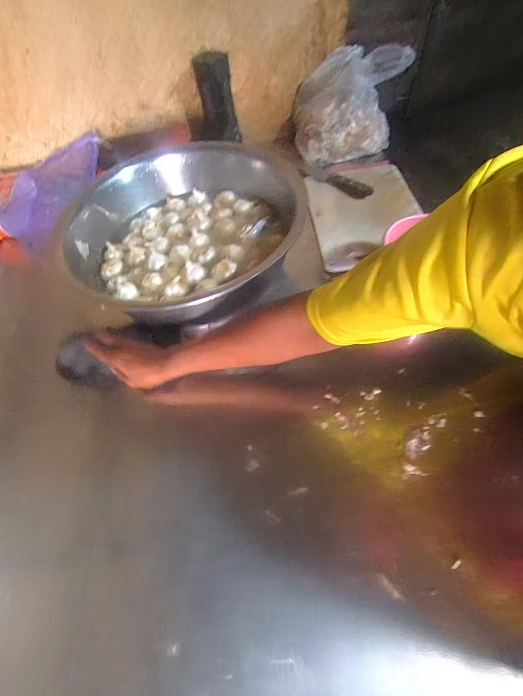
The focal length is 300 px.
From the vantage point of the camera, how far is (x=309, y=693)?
32.2cm

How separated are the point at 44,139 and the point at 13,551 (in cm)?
102.2

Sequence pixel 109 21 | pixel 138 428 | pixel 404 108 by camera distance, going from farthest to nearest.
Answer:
pixel 404 108 → pixel 109 21 → pixel 138 428

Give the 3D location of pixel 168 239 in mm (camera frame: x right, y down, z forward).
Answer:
(-193, -224, 623)

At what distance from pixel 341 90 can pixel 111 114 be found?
62.2cm

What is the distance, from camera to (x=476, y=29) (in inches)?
31.60

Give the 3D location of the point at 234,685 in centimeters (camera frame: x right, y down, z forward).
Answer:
(-3.0, 37.3, 33.3)

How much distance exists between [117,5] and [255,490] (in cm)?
104.2

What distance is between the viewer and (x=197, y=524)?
0.427 metres

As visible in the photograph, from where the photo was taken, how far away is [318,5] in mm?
690

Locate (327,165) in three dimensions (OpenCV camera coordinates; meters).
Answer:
(0.182, -0.501, 0.830)

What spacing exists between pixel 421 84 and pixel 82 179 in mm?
956

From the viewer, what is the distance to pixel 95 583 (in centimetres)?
42.1

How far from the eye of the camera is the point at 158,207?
69.9 centimetres

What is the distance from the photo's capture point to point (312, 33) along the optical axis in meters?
0.736

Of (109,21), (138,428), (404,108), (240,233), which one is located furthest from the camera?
(404,108)

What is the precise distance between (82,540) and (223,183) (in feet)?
2.432

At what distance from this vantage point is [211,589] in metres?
0.386

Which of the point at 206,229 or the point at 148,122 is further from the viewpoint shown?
the point at 148,122

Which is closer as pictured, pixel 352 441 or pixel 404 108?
pixel 352 441

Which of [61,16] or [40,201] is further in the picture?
[40,201]

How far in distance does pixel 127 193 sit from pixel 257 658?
802 millimetres

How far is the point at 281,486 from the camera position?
1.431 ft
